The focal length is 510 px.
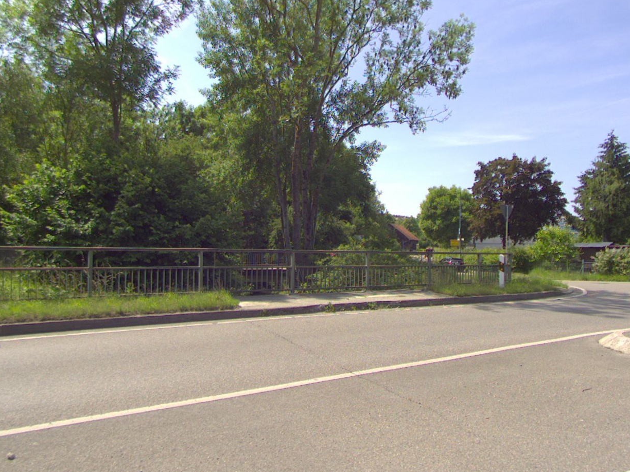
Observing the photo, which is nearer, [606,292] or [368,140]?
[606,292]

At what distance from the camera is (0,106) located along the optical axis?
19.2m

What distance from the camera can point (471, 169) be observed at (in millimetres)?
65082

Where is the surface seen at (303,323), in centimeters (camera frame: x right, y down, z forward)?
(-20, 141, 850)

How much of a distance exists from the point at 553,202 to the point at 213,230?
185ft

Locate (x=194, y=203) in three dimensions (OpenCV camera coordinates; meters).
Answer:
(-3.01, -0.77, 12.36)

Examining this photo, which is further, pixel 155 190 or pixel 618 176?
pixel 618 176

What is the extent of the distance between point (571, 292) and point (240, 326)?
12.0 metres

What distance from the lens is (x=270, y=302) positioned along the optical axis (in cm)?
999

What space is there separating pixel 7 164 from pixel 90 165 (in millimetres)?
10040

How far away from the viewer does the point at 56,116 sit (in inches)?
951

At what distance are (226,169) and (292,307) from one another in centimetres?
1389

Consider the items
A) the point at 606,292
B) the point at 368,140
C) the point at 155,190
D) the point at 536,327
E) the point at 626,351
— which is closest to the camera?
the point at 626,351

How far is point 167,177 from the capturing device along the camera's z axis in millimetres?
13755

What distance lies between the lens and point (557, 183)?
199 ft

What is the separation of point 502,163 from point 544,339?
200ft

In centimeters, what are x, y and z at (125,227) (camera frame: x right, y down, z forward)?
(-434, -20, 1122)

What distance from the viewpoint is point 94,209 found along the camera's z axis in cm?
1173

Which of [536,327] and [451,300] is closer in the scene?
[536,327]

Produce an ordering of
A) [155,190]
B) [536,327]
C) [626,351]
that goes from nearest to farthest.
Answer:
[626,351] → [536,327] → [155,190]

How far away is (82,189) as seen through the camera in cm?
1197

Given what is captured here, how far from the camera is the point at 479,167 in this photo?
63588 mm

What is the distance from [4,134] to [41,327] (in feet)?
53.1
